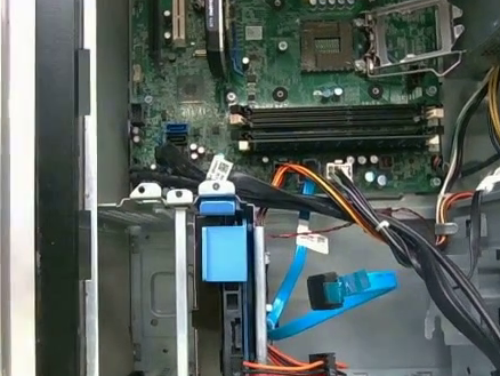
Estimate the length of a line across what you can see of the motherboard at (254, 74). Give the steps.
Physical size ≈ 24.2 cm
Endpoints: (130, 74), (437, 74)
Size in pixels = 437 − 130 = 307 px
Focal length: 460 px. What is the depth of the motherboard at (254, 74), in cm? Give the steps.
Distance from the camera = focal length × physical size / size in pixels = 460 × 24.2 / 307 = 36.3 cm
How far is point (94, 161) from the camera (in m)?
0.209
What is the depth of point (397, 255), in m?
0.299
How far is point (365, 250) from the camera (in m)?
0.369
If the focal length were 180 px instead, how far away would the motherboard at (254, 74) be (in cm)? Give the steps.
Distance from the camera = focal length × physical size / size in pixels = 180 × 24.2 / 307 = 14.2 cm
